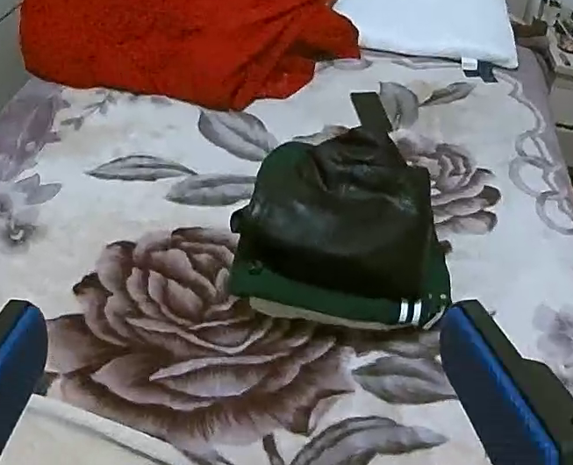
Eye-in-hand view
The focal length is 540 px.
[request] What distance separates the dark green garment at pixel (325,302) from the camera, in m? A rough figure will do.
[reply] approximately 0.71 metres
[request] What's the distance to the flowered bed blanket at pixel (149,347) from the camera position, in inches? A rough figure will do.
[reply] approximately 28 inches
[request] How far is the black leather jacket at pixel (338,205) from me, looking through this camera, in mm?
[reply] approximately 706 millimetres
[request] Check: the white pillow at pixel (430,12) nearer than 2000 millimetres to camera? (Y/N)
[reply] Y
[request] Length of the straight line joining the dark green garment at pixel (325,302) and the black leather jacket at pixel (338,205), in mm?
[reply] approximately 129 millimetres
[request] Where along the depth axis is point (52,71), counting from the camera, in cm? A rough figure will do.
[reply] approximately 114 centimetres
